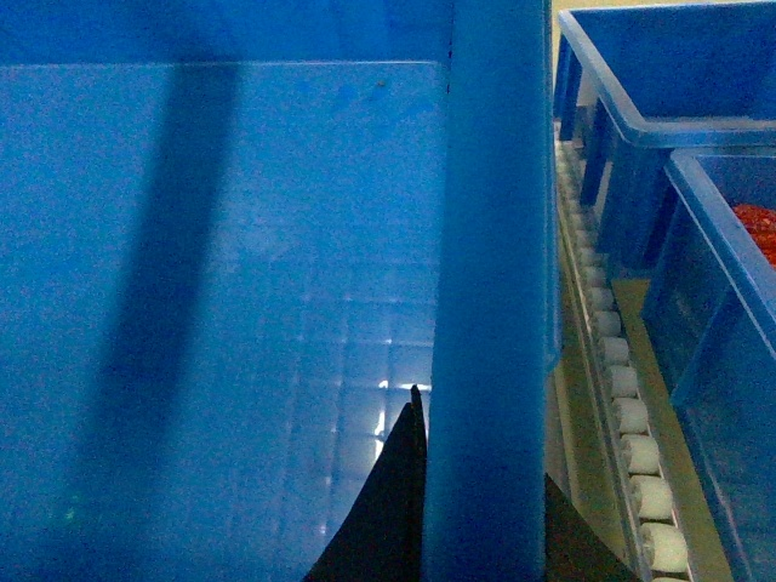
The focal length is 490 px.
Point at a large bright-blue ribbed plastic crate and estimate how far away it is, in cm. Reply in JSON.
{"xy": [709, 306], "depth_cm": 33.4}
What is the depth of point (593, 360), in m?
0.465
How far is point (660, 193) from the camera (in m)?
0.414
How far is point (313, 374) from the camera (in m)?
0.235
